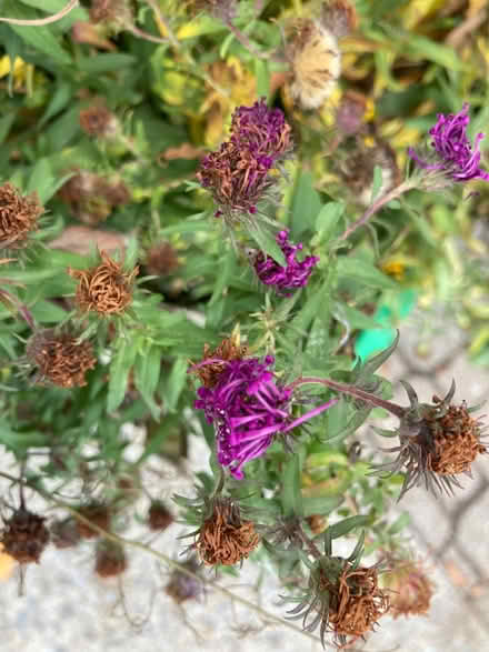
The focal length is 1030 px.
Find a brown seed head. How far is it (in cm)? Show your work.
Position in the image: (453, 441)
Endpoints: (450, 474), (459, 405)
Size in the image = √((459 − 450)² + (474 − 405)²) = 70 px
True size ≈ 1.7 cm
Depth = focal length × true size / size in the image = 1030 × 1.7 / 70 = 25.0 cm
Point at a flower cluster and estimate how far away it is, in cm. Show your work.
Position in the image: (247, 409)
Endpoints: (241, 478), (249, 358)
Size in the image = √((249 − 241)² + (478 − 358)²) = 120 px
True size ≈ 2.9 cm
Depth = focal length × true size / size in the image = 1030 × 2.9 / 120 = 24.9 cm
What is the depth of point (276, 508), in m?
0.307
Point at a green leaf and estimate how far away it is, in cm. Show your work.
Position in the image: (120, 372)
Endpoints: (110, 411), (128, 341)
Size in the image = √((128 − 110)² + (411 − 341)²) = 72 px
True size ≈ 2.3 cm
Depth = focal length × true size / size in the image = 1030 × 2.3 / 72 = 32.9 cm
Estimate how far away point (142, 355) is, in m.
0.332
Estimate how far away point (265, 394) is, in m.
0.251
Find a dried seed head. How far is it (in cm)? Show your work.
Position in the image: (342, 600)
Endpoints: (292, 617), (377, 584)
Size in the image = √((377 − 292)² + (617 − 584)²) = 91 px
True size ≈ 2.4 cm
Depth = focal length × true size / size in the image = 1030 × 2.4 / 91 = 27.2 cm
